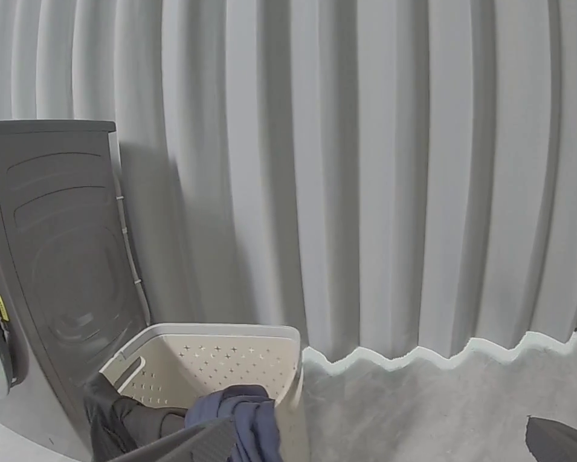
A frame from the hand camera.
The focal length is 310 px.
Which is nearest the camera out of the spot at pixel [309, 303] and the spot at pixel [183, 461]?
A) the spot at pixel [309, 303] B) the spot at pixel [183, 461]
B

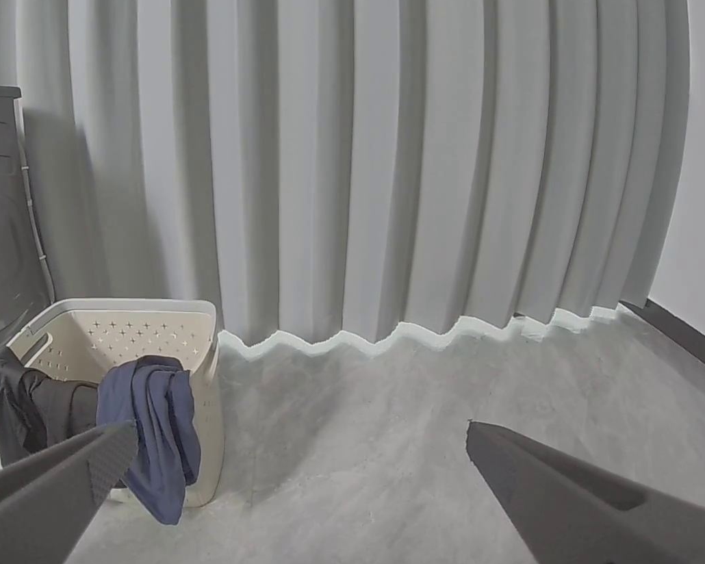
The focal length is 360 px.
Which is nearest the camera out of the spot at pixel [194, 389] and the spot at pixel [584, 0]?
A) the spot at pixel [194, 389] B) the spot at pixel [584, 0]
A

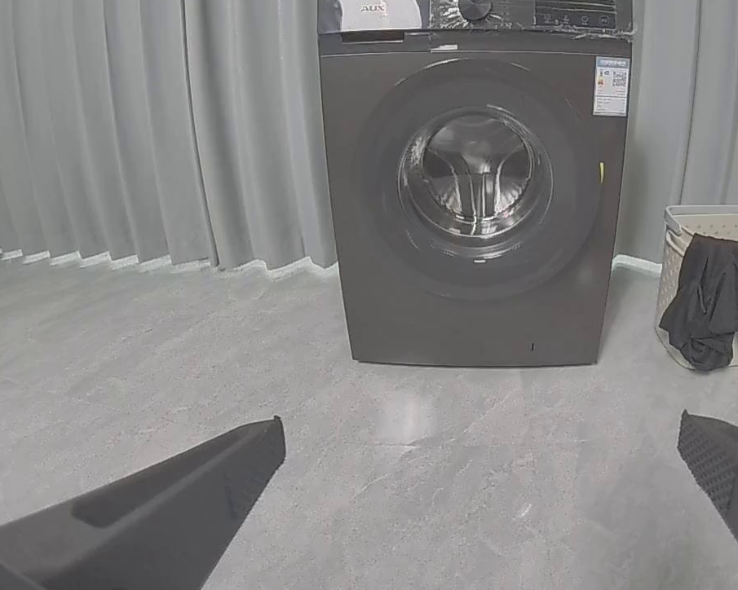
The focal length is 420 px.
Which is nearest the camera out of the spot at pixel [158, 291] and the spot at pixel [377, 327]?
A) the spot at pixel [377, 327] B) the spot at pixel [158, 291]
A

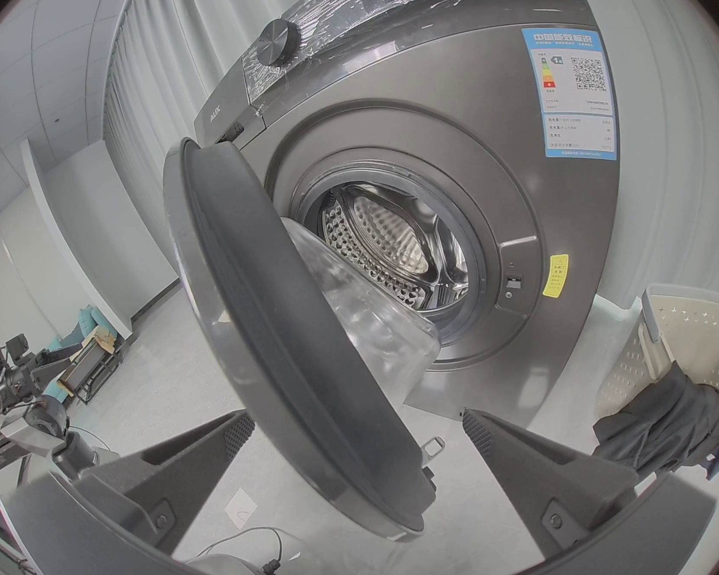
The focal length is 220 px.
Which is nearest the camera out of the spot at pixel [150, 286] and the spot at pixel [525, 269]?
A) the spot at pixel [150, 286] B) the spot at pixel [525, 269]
B

